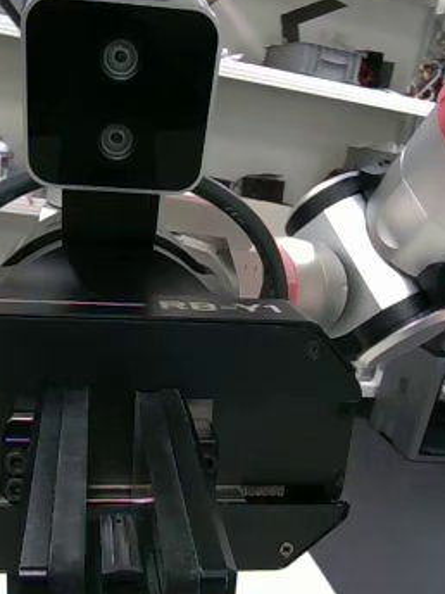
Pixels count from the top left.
Estimate how far from the lens point (138, 52) is. (in mm)
=> 154
Estimate how far from the lens point (263, 577) is. (in mm)
=> 762
Estimate how far from the lens point (425, 183) is. (in mm)
=> 408
Estimate how far from the lens point (150, 161) is. (in mm)
=> 167
Estimate how far from the lens point (288, 178) is. (in mm)
=> 3305
Estimate how far from the lens point (292, 156) is. (in mm)
=> 3279
What's the depth of point (307, 511) in this frame? (in mm)
=> 168
